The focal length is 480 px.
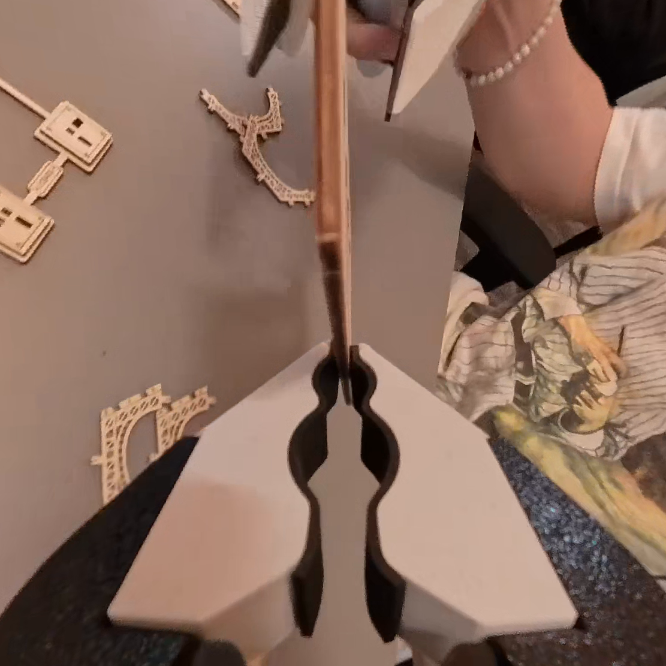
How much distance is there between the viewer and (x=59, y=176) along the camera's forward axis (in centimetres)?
23.6

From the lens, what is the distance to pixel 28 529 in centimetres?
17.6

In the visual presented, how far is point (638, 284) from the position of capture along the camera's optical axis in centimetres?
37.1

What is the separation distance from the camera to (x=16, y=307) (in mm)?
206

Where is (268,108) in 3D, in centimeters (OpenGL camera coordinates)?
(-4.1, 14.1, -34.4)

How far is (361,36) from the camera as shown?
0.246 m

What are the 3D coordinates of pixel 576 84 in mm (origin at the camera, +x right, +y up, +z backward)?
(179, 174, -379)

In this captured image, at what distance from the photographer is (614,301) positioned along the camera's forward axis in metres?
0.379

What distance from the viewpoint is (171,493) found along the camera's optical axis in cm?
8.1

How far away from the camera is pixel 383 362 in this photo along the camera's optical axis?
123mm

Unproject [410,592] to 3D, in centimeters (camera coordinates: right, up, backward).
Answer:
(1.1, -3.8, -6.3)

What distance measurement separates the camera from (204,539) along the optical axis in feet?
0.235
